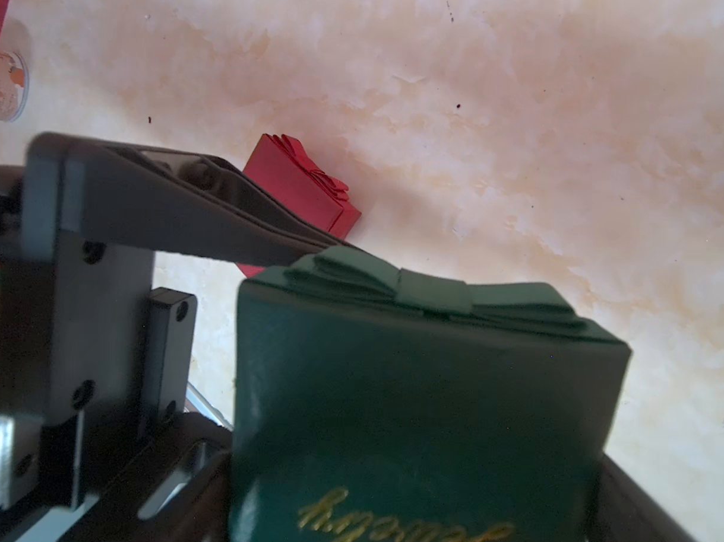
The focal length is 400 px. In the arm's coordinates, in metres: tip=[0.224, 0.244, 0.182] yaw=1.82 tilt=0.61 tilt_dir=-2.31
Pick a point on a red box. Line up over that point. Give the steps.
Red box: at (281, 168)
Going straight down, the gripper lands at: (502, 346)
Offset right in the image ~ -0.142 m
Offset up in the image ~ 0.107 m
Image right, in the arm's axes = (cos(yaw), sin(yaw)) = (cos(1.82), sin(1.82)) = (-0.247, 0.969)
Image up, in the arm's axes = (-sin(yaw), cos(yaw)) = (-0.969, -0.247)
Move = offset right * image right + offset up * image up = -0.142 * (-0.247, 0.969) + 0.107 * (-0.969, -0.247) = (-0.069, -0.164) m
Goal = tip + move = (0.224, 0.244) + (-0.069, -0.164) = (0.155, 0.080) m
Distance to move = sqrt((-0.069)**2 + (-0.164)**2) = 0.178 m
Lined up before moving (within 0.02 m)? 0.178 >= 0.02, so no
